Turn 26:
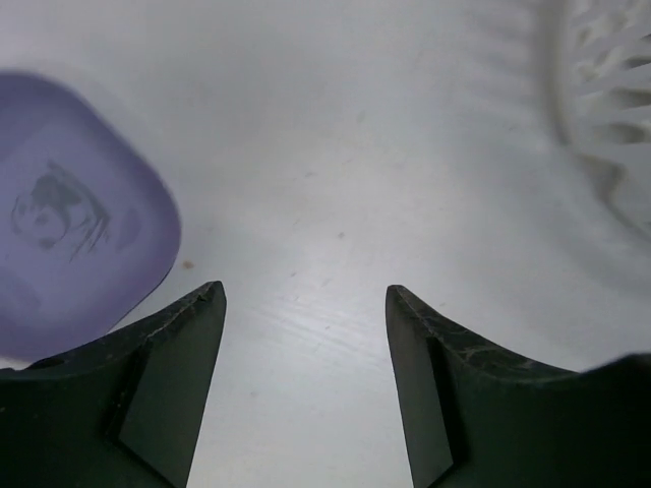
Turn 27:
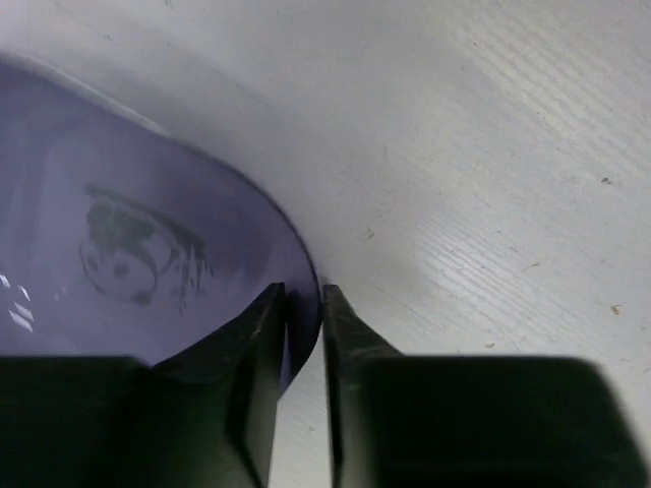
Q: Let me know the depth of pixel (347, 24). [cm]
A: 11.7 cm.
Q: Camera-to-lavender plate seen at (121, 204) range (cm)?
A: 14.8 cm.
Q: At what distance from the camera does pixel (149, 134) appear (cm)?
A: 13.9 cm.
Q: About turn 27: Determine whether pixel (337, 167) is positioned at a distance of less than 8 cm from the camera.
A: No.
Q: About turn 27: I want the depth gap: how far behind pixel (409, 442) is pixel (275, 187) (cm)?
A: 11.2 cm.
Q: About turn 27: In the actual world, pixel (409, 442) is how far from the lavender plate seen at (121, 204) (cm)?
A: 14.6 cm.
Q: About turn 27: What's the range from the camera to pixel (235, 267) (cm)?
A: 15.3 cm.
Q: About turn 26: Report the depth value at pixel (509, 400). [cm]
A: 5.3 cm.
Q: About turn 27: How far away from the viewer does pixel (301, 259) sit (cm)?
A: 15.0 cm.
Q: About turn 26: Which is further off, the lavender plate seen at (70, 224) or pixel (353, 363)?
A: Pixel (353, 363).
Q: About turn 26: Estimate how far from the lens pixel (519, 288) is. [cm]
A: 30.8 cm.
